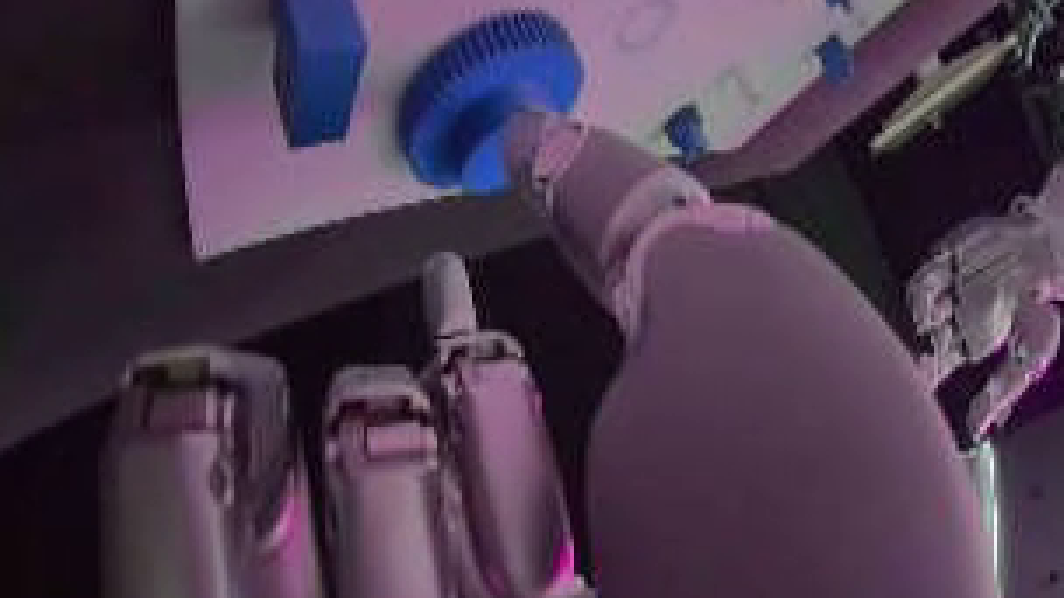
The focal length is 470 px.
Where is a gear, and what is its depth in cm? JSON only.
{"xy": [488, 103], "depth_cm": 12.5}
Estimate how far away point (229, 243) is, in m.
0.125
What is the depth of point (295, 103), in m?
0.071
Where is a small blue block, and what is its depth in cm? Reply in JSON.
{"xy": [320, 47], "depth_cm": 6.6}
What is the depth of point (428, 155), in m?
0.130
